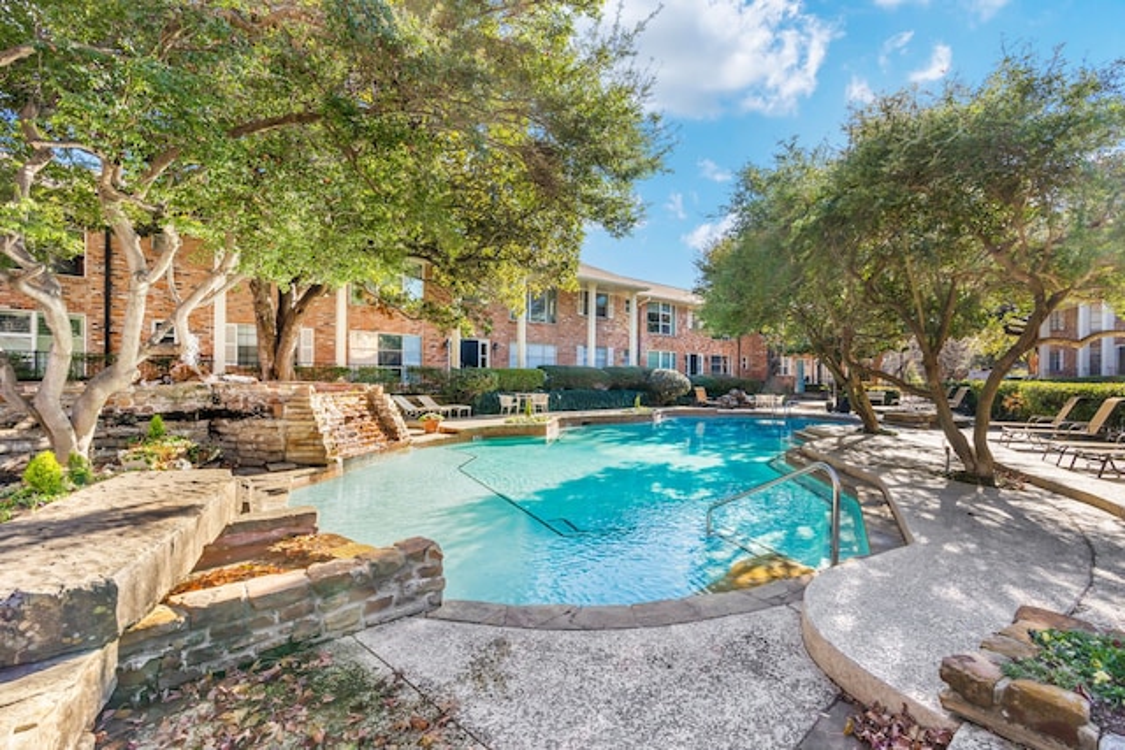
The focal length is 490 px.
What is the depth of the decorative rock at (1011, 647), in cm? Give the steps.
Edges: (982, 640), (1034, 654)
Actual span: about 26.4 cm
Span in the image = sqrt((1034 - 982)^2 + (654 - 640)^2) = 54 px
Depth = focal length * actual span / span in the image = 490 * 26.4 / 54 = 239.6 cm
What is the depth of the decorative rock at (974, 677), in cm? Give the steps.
Edges: (939, 666), (996, 686)
Actual span: about 26.7 cm
Span in the image = sqrt((996 - 939)^2 + (686 - 666)^2) = 60 px
Depth = focal length * actual span / span in the image = 490 * 26.7 / 60 = 218.1 cm
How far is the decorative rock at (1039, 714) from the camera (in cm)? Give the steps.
Edges: (999, 699), (1090, 742)
Actual span: about 40.7 cm
Span in the image = sqrt((1090 - 999)^2 + (742 - 699)^2) = 101 px
Depth = focal length * actual span / span in the image = 490 * 40.7 / 101 = 197.5 cm
